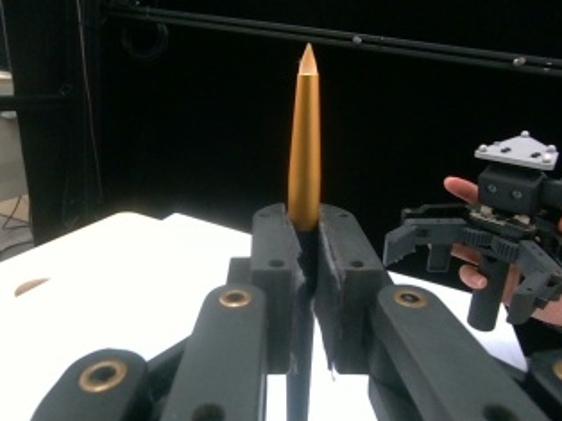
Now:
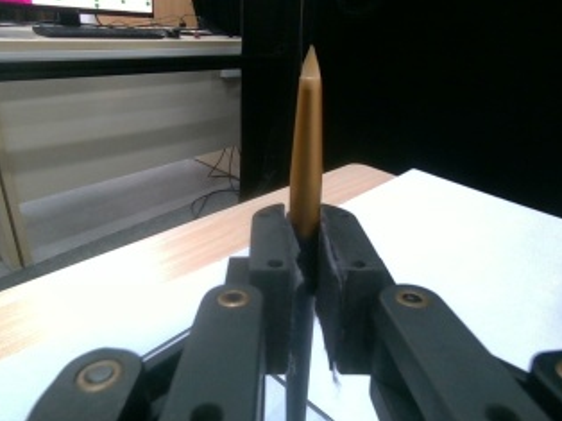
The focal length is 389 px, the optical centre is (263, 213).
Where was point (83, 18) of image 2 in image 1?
out of view
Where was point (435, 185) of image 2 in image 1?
[192, 228]
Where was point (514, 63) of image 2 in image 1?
[279, 107]
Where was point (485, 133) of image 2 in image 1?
[268, 167]
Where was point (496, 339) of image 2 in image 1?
hidden
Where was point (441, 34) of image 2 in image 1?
[220, 80]
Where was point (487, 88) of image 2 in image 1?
[263, 128]
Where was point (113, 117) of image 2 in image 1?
out of view
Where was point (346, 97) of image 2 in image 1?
[145, 137]
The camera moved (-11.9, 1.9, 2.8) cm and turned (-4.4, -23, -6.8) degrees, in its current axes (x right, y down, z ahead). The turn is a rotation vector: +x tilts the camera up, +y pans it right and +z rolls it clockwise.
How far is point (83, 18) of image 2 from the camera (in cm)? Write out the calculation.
Same point in image 1: out of view, so can't triangulate
Depth: about 157.9 cm
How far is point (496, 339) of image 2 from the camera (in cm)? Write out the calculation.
Same point in image 1: hidden, so can't triangulate
Depth: about 29.8 cm
